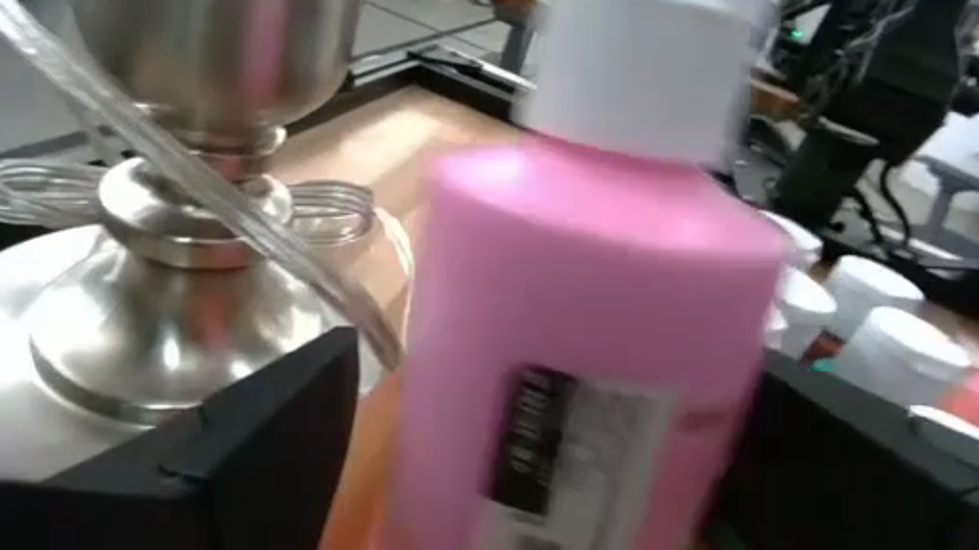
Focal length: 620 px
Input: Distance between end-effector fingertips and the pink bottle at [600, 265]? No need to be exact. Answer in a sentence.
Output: The straight-line distance between the gripper tips and the pink bottle at [600, 265] is 2 inches.
